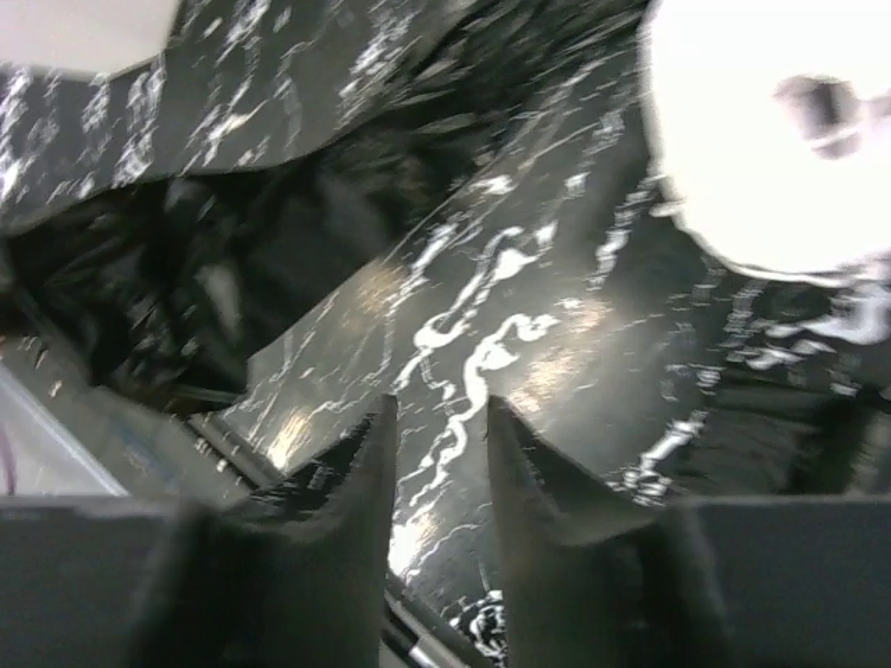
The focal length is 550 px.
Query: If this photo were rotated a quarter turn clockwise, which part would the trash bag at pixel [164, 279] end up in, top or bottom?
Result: Top
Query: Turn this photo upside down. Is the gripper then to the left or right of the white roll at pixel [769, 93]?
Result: Right
